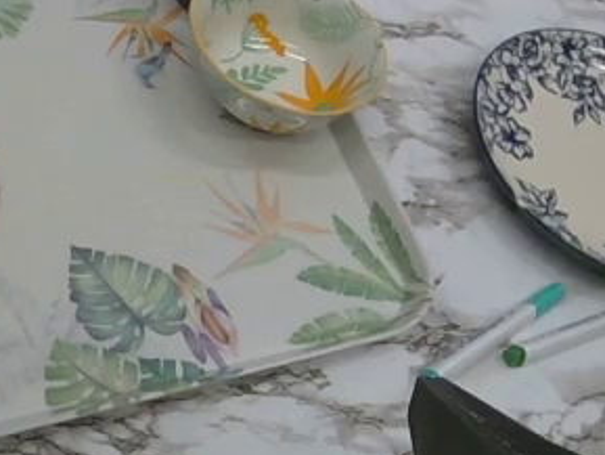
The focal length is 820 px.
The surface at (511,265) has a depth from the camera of 52.4 centimeters.
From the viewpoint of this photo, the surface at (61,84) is 48.0 centimeters away.
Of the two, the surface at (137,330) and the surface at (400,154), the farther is the surface at (400,154).
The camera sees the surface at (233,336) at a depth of 42.7 centimeters.
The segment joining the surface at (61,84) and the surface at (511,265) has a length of 29.5 centimeters.
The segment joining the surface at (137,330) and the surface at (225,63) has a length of 19.0 centimeters.
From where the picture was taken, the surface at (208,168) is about 48.0 centimeters away.
